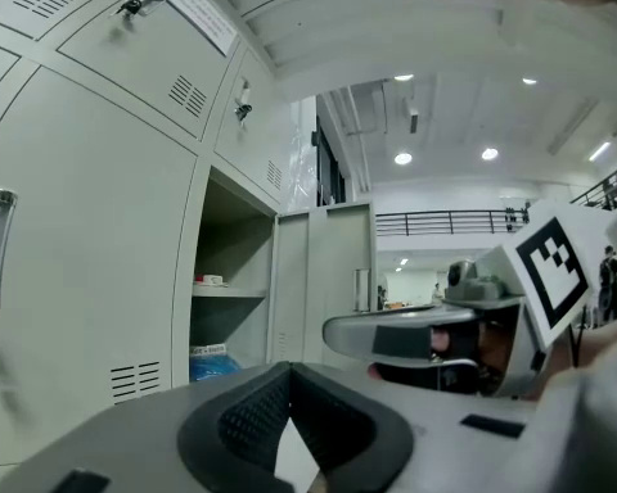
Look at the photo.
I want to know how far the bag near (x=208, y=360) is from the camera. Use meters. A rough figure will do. The bag near (x=208, y=360) sits about 0.42 meters away.
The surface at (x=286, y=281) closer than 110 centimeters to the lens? Yes.
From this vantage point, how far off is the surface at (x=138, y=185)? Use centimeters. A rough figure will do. It's about 19 centimeters away.
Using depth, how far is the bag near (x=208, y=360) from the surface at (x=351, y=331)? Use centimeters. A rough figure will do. Best guess: 48 centimeters.
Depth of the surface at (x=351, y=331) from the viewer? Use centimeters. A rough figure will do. Somewhere near 13 centimeters.
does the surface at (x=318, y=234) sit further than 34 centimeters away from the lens Yes.
